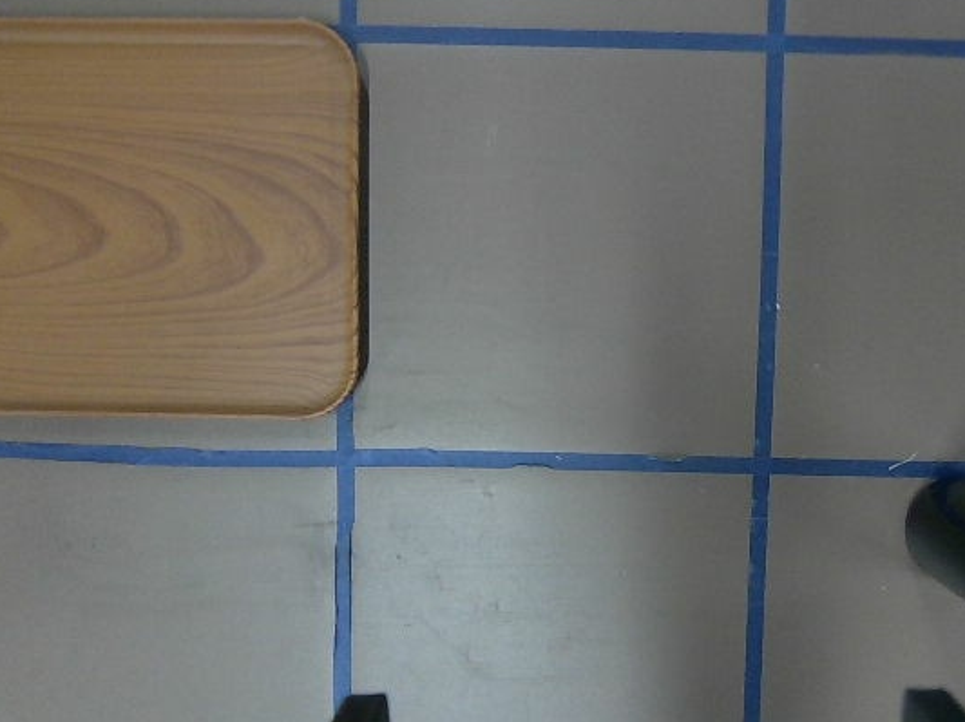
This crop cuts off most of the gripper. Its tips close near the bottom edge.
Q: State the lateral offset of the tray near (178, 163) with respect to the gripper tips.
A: Left by 0.237 m.
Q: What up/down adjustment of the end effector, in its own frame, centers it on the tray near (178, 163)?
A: Up by 0.163 m.
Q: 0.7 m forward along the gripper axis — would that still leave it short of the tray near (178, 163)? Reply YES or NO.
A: NO.
